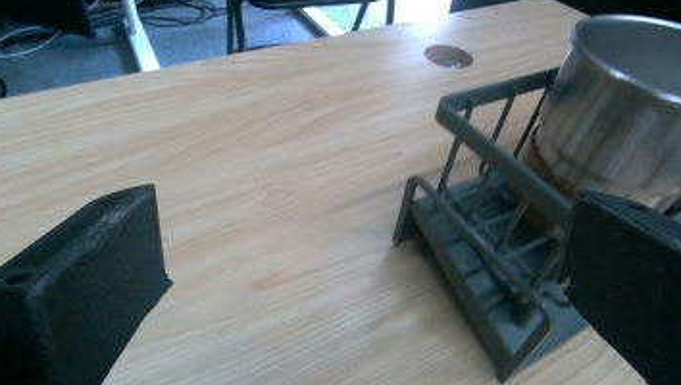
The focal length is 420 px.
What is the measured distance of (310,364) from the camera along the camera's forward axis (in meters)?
0.200

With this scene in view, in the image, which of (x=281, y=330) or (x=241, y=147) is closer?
(x=281, y=330)

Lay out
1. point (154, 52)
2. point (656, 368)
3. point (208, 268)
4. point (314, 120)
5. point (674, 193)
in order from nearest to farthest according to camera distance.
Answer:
point (656, 368), point (674, 193), point (208, 268), point (314, 120), point (154, 52)

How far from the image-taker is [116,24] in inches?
65.83

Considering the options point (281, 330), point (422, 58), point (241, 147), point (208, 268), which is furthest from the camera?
point (422, 58)

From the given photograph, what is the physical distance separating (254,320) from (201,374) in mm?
35

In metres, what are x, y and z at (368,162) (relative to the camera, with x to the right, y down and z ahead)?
(0.020, -0.022, 0.306)

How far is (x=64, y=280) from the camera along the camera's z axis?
5.9cm

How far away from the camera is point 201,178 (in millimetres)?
279

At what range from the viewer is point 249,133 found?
0.318m

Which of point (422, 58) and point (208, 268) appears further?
point (422, 58)

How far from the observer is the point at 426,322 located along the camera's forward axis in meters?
0.221

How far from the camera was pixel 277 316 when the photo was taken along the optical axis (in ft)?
0.706

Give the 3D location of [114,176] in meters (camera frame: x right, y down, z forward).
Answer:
(-0.153, -0.011, 0.274)

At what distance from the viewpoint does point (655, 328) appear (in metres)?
0.073

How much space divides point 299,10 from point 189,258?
6.079ft

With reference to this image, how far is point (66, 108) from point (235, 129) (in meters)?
0.138

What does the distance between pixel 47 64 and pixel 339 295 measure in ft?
5.578

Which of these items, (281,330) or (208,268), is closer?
(281,330)

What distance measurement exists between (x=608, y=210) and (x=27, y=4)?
5.918ft

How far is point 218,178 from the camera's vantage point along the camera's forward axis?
0.281 meters

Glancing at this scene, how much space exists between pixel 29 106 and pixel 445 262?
33.5cm

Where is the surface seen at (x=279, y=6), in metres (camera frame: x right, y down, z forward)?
(-0.148, -0.451, 1.004)
